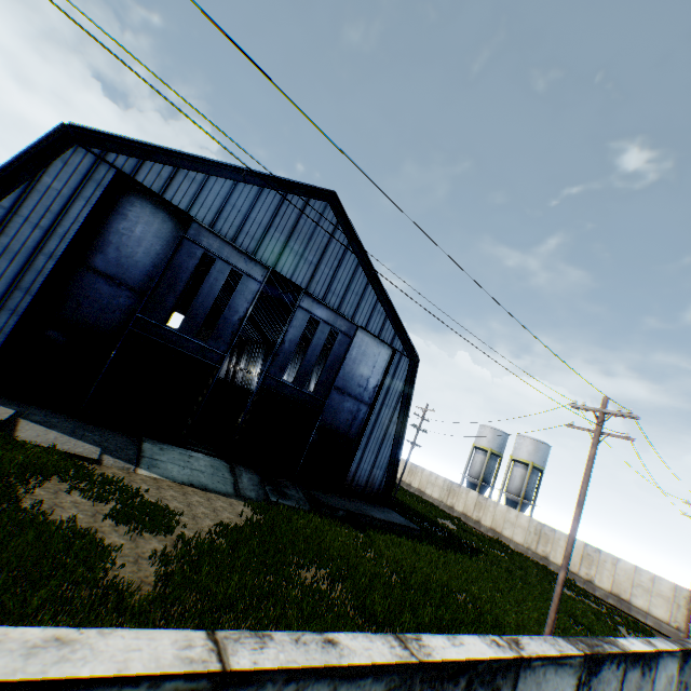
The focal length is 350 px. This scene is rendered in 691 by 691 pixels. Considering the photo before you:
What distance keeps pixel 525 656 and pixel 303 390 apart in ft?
61.9

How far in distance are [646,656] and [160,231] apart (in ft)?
66.9

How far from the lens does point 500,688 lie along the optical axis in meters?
2.43

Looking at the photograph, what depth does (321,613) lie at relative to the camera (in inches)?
352

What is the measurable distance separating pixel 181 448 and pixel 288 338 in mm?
7984

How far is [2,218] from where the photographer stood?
44.6 feet

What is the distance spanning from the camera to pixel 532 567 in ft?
93.4

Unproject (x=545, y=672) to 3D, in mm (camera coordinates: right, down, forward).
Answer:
(1616, 2635, 2787)

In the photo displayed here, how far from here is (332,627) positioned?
8609 millimetres

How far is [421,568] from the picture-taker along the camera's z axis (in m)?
15.8

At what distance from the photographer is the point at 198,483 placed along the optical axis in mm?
15133

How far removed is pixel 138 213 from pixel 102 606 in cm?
1604

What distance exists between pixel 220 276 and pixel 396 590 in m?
15.9

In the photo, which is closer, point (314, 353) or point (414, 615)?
point (414, 615)

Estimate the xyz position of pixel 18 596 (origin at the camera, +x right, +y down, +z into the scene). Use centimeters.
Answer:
(-549, 422, 580)

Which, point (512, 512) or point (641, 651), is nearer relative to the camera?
point (641, 651)

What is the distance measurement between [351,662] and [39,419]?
1638 centimetres

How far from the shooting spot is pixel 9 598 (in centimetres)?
563

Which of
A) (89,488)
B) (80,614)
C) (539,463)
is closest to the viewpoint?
(80,614)

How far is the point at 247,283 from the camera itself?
1889 cm

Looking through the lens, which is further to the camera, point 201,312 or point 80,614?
point 201,312

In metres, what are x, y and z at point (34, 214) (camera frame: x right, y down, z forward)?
(-12.71, -5.35, 14.09)

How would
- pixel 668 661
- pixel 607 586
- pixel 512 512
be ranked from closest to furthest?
pixel 668 661
pixel 607 586
pixel 512 512
